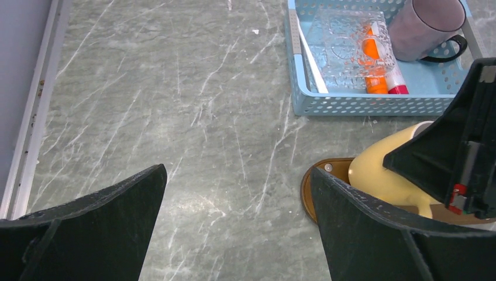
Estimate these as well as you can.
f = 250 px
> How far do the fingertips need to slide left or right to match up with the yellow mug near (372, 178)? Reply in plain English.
The lateral shift required before the jaws line up with the yellow mug near (372, 178) is 145 millimeters to the right.
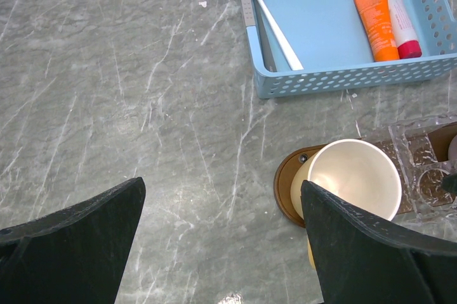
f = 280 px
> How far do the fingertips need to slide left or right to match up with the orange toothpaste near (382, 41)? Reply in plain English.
The lateral shift required before the jaws line up with the orange toothpaste near (382, 41) is 209 millimeters to the right.
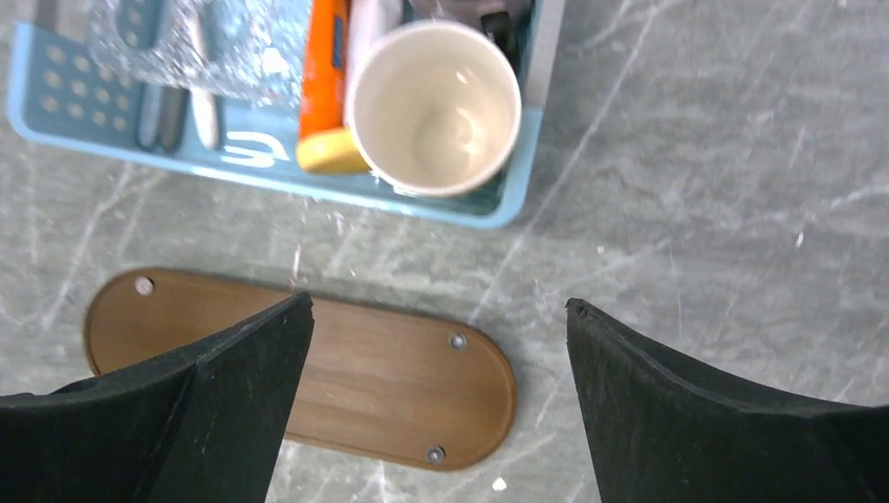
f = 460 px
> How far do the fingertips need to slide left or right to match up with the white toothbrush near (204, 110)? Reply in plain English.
The lateral shift required before the jaws line up with the white toothbrush near (204, 110) is 170 millimeters to the left.
